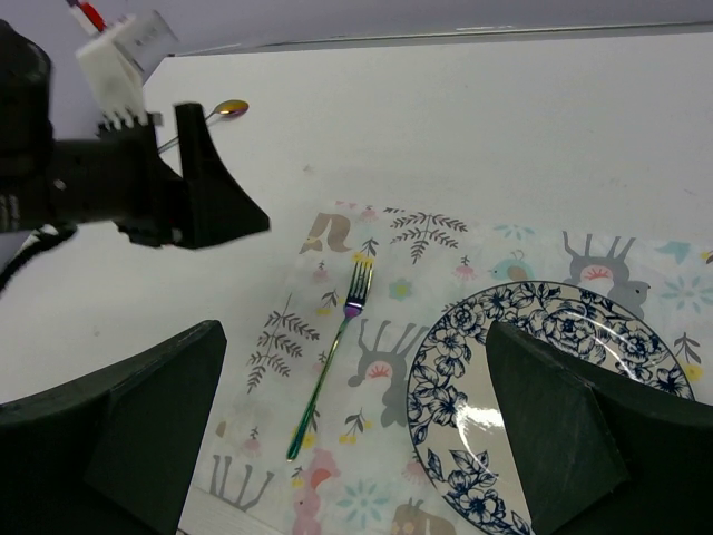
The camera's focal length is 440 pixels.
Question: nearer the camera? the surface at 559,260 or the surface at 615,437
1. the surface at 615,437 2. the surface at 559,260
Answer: 1.

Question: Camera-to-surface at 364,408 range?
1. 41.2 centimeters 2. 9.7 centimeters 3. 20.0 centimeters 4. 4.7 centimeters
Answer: 1.

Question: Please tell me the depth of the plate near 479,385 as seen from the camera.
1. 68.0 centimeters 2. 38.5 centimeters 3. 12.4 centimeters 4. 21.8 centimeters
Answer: 2.

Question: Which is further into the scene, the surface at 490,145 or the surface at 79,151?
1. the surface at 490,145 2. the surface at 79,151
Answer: 1.

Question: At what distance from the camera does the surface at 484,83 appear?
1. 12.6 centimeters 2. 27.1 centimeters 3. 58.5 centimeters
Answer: 3.

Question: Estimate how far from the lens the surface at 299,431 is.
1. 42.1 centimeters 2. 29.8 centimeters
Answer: 1.

